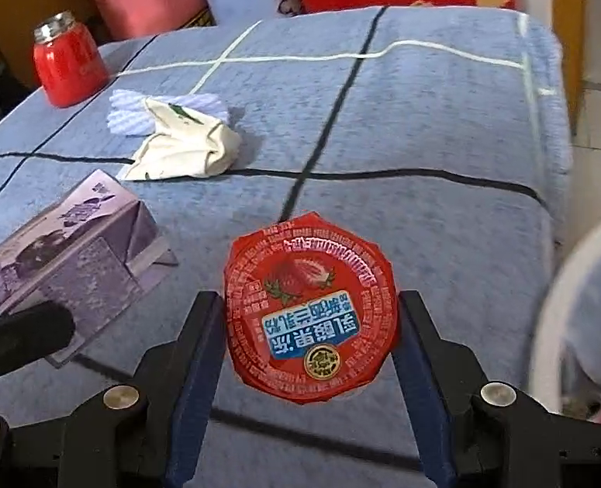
For this image, determine the depth of point (19, 219).
[A] 0.087 m [B] 0.359 m [C] 0.177 m [D] 0.043 m
[B]
Point (216, 247) further away than point (169, 143)?
[A] Yes [B] No
[B]
With point (533, 8) as zero, what's the depth of point (599, 67)?
[A] 0.980 m [B] 0.509 m [C] 0.264 m
[C]
If I drew a straight line from point (533, 8) to point (216, 247), how long would it be?
[A] 0.880 m [B] 1.934 m
[A]
how far away is point (410, 158) from the camera in this shot
[A] 0.612 m [B] 0.288 m [C] 1.300 m [D] 0.136 m
[B]
What is the depth value of point (119, 74)?
[A] 0.886 m [B] 0.536 m [C] 0.324 m
[B]
Measure how far point (19, 219) and point (599, 67) are from each other.
[A] 1.363 m [B] 0.785 m [C] 2.365 m
[A]
Let me check the distance from point (119, 74) to point (410, 158).
[A] 1.671 m [B] 0.415 m [C] 3.356 m [D] 0.832 m
[B]
